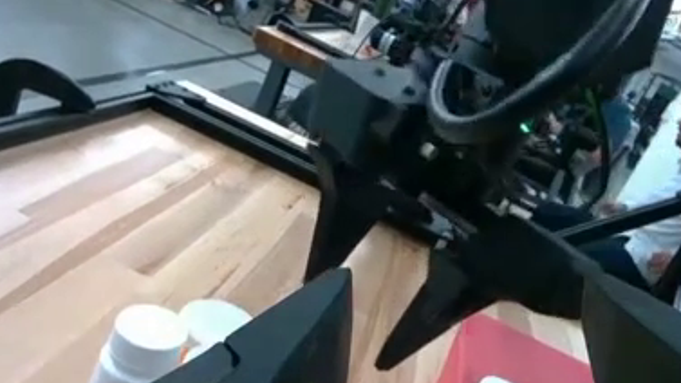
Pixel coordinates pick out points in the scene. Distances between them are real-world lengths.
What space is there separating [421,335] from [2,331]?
0.834 ft

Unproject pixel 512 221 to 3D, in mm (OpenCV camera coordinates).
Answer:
(73, 13, 242)

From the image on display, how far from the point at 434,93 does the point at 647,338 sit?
0.541 feet

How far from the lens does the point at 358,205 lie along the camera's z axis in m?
0.33

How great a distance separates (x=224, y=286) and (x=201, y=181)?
194mm

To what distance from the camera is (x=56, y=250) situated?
459 millimetres

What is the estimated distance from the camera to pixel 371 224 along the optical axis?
337mm

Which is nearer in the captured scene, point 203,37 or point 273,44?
point 273,44

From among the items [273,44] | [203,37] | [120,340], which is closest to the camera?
[120,340]

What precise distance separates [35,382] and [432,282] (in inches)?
9.22

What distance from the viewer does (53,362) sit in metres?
0.36

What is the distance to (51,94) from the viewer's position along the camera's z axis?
0.64 meters

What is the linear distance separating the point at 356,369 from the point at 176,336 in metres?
0.19

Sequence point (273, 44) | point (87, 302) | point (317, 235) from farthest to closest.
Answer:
point (273, 44), point (87, 302), point (317, 235)

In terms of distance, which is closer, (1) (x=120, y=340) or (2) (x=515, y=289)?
(2) (x=515, y=289)

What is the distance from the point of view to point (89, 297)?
42.7 cm

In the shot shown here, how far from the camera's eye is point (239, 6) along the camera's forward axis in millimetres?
4760

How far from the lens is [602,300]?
3.61 inches

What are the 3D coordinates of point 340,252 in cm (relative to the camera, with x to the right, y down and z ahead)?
(0.1, 3.4, 33.4)

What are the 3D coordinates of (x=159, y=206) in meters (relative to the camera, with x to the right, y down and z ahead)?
(-0.166, 0.015, 0.577)

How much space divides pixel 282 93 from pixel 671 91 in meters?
3.37

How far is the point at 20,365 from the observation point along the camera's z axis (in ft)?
1.16
